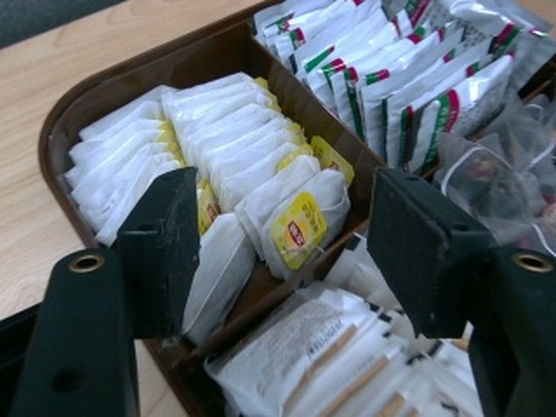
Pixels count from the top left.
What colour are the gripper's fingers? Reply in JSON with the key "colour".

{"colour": "black"}

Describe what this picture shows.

A gripper is held over a divided brown tray filled with tea bags and assorted packets on a light wooden surface.

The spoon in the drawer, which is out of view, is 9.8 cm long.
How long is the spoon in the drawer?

The spoon in the drawer is 9.8 cm long.

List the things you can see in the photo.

There are white tea bags with yellow tags, silver packets with red and green markings, white packets, mesh bags, a divided tray, a wooden surface and two gripper fingers.

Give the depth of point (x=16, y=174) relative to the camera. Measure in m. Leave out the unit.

0.211

